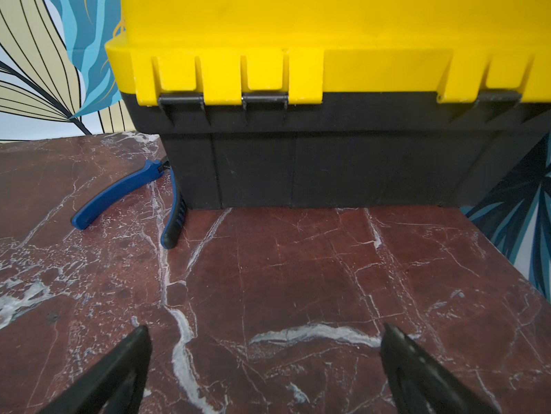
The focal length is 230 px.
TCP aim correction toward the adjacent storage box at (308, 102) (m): right by 0.03; up by 0.08
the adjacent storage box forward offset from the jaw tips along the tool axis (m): 0.10
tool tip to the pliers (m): 0.26
